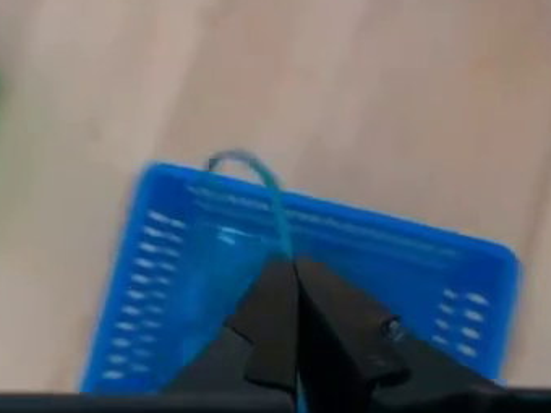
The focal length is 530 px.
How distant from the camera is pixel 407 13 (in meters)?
0.28

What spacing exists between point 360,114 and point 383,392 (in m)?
0.23

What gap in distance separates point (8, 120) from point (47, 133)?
24 millimetres

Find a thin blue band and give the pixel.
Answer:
(276,201)

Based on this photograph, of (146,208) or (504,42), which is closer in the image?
(146,208)

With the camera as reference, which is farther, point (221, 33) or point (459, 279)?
point (221, 33)

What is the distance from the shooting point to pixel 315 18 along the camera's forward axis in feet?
0.92

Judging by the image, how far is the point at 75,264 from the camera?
10.43 inches

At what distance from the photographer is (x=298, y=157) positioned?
0.887 ft

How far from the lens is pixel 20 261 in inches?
10.45

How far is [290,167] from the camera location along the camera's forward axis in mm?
270

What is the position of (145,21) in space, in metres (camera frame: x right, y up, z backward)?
(-0.072, 0.102, -0.282)

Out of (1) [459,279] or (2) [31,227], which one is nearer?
(1) [459,279]

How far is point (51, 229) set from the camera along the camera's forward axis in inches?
10.53

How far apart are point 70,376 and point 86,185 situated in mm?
97

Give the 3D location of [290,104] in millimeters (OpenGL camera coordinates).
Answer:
(8, 53, -274)

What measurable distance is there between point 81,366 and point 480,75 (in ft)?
0.82

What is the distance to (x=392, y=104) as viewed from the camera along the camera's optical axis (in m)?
0.27
